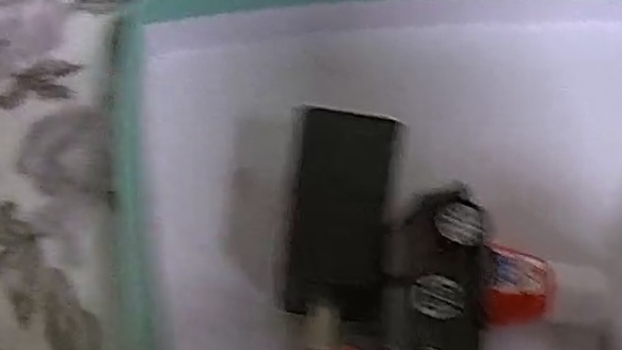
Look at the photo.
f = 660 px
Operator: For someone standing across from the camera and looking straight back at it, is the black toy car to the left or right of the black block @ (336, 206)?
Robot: left
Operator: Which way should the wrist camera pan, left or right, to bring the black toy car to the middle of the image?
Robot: right
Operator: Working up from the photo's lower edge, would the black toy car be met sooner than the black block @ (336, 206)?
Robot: yes
